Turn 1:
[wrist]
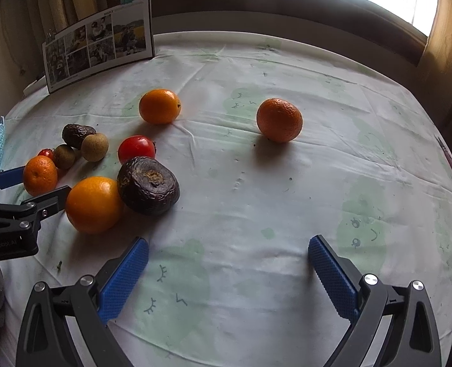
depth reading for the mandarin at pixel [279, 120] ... 5.6 inches
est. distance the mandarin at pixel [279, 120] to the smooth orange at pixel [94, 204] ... 5.6 inches
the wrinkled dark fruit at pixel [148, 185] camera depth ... 4.3 inches
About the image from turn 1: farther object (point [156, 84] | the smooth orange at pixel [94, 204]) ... Point [156, 84]
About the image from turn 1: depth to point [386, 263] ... 3.9 inches
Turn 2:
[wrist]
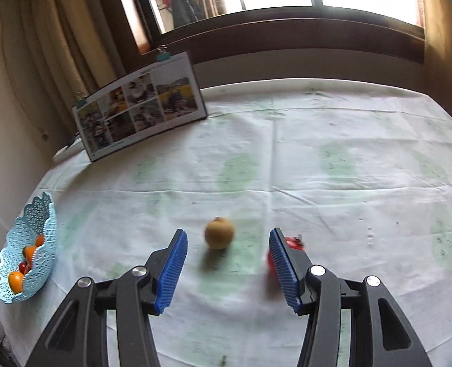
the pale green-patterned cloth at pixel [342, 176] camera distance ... 7.4 inches
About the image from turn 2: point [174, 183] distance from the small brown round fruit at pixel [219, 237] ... 4.6 inches
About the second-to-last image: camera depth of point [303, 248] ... 4.4 inches
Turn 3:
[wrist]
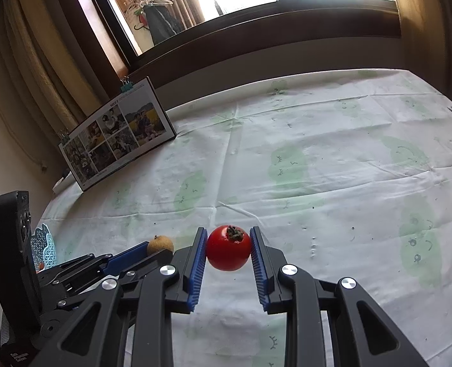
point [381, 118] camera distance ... 8.1 inches
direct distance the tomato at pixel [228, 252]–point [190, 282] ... 1.4 inches
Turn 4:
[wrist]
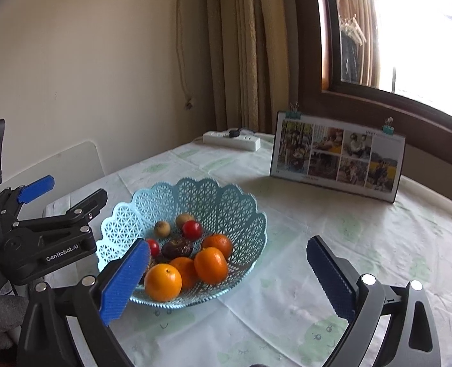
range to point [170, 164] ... 19.9 inches
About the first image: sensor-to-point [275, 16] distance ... 17.8 inches
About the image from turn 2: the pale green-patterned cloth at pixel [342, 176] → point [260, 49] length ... 23.2 inches
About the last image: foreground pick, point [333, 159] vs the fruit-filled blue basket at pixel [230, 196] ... The fruit-filled blue basket at pixel [230, 196]
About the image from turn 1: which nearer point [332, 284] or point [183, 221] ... Point [332, 284]
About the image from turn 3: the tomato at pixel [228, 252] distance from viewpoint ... 4.1 inches
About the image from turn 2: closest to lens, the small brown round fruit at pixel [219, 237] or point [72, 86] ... The small brown round fruit at pixel [219, 237]
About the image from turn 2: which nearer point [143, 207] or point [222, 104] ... Point [143, 207]
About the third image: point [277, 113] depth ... 11.9 inches
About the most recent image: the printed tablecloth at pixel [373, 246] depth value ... 8.9 inches
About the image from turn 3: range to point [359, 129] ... 8.2 inches
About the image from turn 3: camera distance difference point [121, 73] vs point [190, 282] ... 24.0 inches
